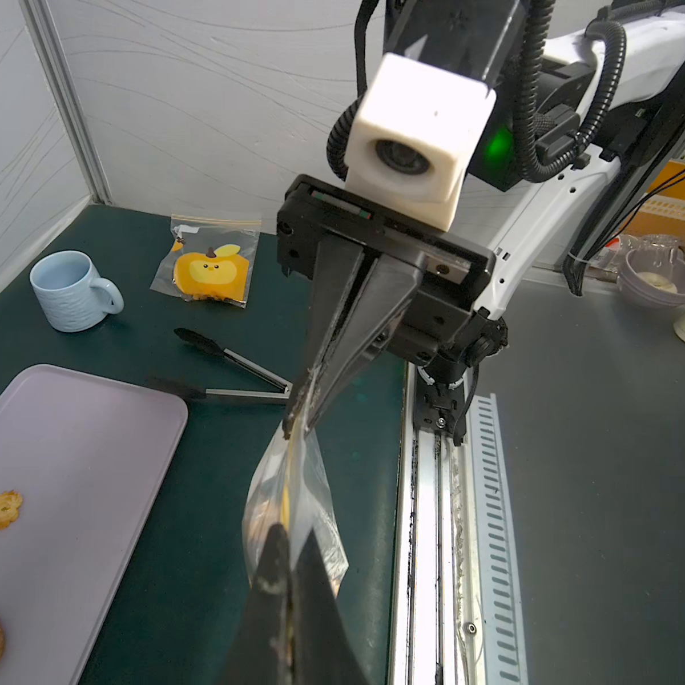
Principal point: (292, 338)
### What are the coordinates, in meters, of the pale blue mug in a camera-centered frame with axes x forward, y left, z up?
(0.596, 0.324, 0.047)

